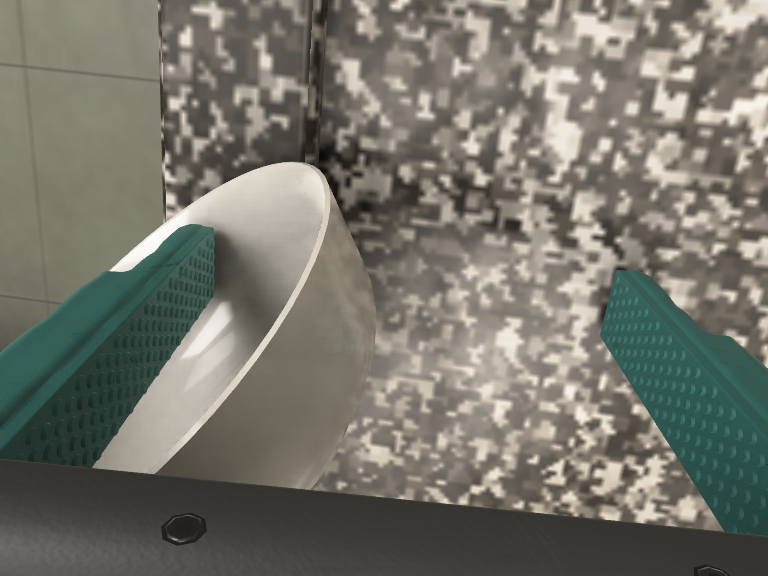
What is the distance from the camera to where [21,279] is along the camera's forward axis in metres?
1.28

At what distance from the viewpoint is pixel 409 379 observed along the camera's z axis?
0.23m

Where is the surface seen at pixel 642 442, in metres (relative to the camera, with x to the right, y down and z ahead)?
(0.092, 0.055, 0.229)

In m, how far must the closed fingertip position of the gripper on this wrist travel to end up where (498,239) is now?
0.03

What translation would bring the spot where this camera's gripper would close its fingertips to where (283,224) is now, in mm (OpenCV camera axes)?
(-39, -17, -13)

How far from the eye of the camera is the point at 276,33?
0.611ft

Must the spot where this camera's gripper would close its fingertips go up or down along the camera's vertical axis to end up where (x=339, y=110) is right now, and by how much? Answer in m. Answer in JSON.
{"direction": "up", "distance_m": 0.054}

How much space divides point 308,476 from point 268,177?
9.0cm

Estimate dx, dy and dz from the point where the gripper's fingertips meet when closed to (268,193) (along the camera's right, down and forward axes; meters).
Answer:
(-0.043, -0.026, -0.018)

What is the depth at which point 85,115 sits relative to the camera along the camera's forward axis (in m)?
1.16

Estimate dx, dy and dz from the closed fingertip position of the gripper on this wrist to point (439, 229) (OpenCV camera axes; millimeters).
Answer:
(9, -17, 3)

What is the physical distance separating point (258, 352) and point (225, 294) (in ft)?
0.35

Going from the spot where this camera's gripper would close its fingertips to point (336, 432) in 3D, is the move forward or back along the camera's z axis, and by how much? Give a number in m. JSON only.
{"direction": "back", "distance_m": 0.072}

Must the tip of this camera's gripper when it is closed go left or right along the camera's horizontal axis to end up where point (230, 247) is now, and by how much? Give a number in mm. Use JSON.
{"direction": "left", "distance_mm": 59}

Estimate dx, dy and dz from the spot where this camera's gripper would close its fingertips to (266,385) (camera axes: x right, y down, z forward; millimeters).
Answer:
(-30, 19, -92)

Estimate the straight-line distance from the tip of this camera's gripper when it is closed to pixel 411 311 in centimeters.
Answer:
1.7

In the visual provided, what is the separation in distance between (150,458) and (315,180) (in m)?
0.10

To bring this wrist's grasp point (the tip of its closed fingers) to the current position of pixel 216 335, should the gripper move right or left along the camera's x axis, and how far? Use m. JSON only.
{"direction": "left", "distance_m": 0.065}

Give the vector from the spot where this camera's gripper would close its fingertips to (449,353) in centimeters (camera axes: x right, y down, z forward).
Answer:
(1.4, 2.5, 1.7)

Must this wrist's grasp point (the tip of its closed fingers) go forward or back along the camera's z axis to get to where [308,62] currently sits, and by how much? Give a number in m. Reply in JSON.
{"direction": "back", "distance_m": 0.019}
